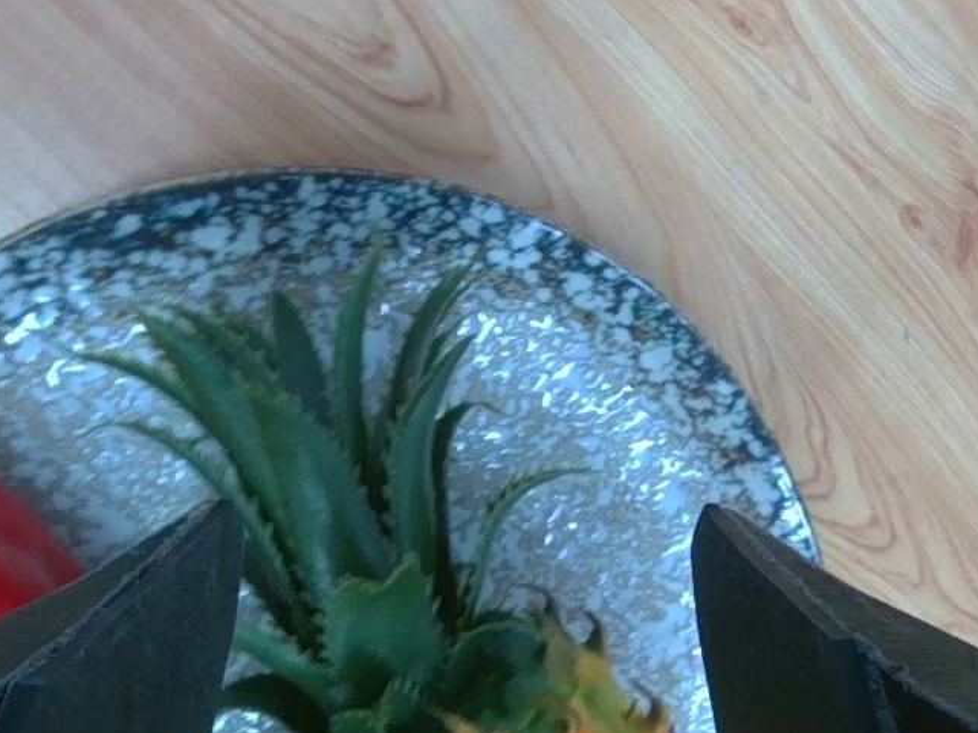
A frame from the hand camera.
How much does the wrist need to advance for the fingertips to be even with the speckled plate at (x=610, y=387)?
8.6cm

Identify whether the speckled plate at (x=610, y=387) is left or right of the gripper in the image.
right

